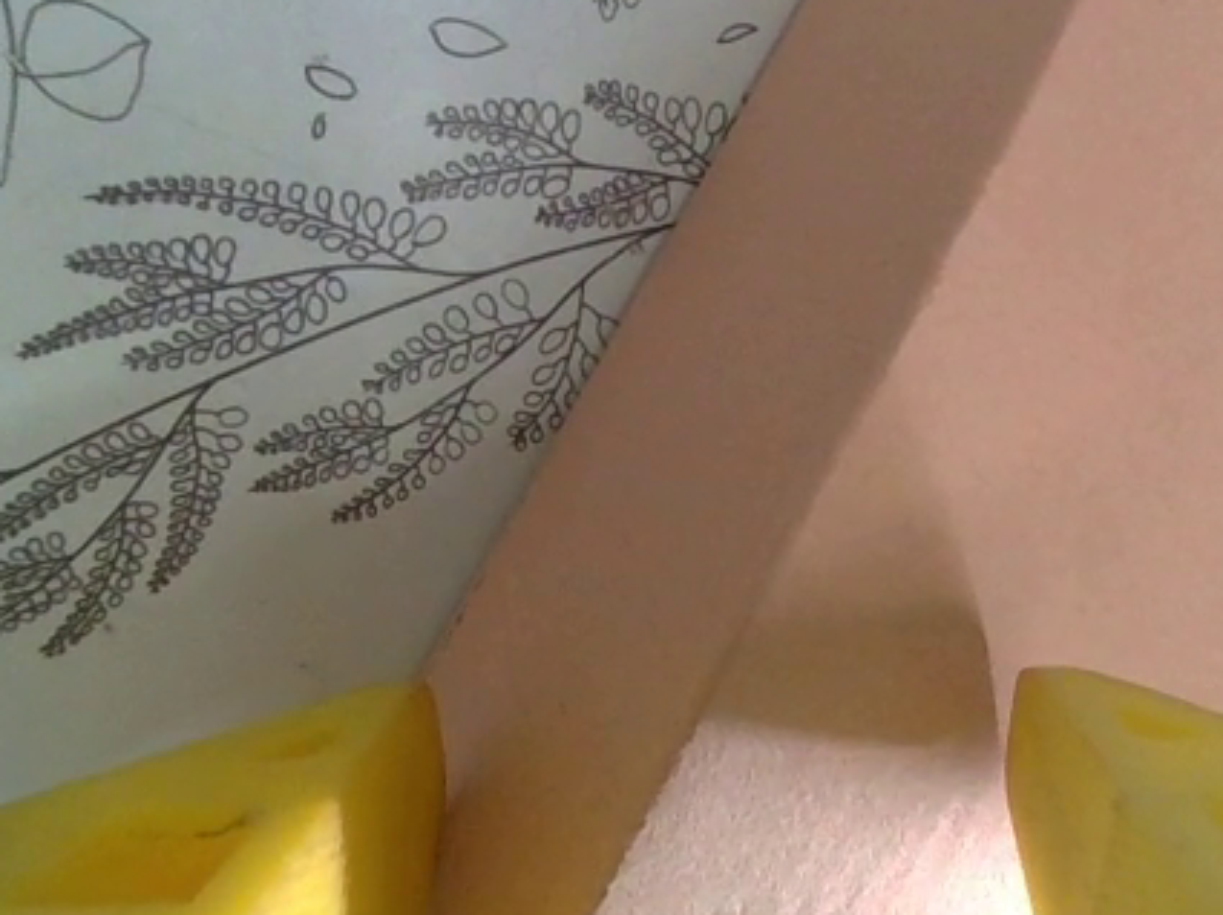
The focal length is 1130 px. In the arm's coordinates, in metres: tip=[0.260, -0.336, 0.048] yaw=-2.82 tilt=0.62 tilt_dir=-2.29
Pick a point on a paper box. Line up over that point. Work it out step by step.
Paper box: pixel (1135, 269)
Spot straight below the gripper: (727, 731)
Offset right in the picture ≈ 0.033 m
Offset up in the picture ≈ 0.038 m
Picture right, in the arm's axes = (cos(yaw), sin(yaw)) = (cos(-2.82), sin(-2.82)) = (-0.949, -0.316)
Picture up, in the arm's axes = (-sin(yaw), cos(yaw)) = (0.316, -0.949)
Move = offset right · picture right + offset up · picture up = 0.033 · (-0.949, -0.316) + 0.038 · (0.316, -0.949) = (-0.019, -0.046) m
Target = tip + move = (0.260, -0.336) + (-0.019, -0.046) = (0.241, -0.382) m
Distance to move = √((-0.019)² + (-0.046)²) = 0.050 m
Lined up before the move (within 0.02 m)? 0.050 ≥ 0.02, so no
